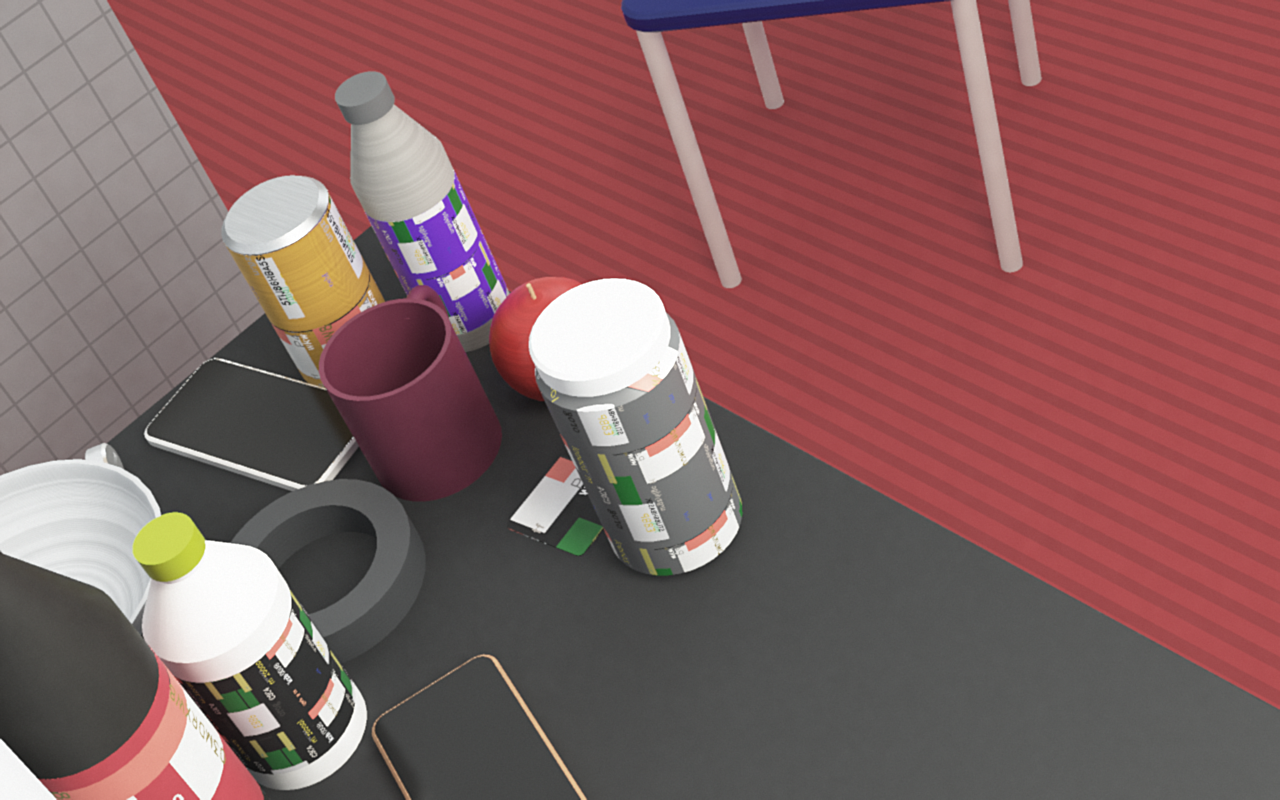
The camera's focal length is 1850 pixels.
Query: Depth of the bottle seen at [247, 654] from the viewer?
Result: The camera is separated from the bottle seen at [247, 654] by 85.6 cm.
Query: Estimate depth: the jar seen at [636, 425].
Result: The camera is separated from the jar seen at [636, 425] by 86.8 cm.
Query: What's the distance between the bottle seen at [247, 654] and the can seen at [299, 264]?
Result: The actual distance between the bottle seen at [247, 654] and the can seen at [299, 264] is close to 27.5 cm.
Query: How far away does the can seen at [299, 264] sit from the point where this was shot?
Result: Looking through the camera, the can seen at [299, 264] is about 105.0 cm away.
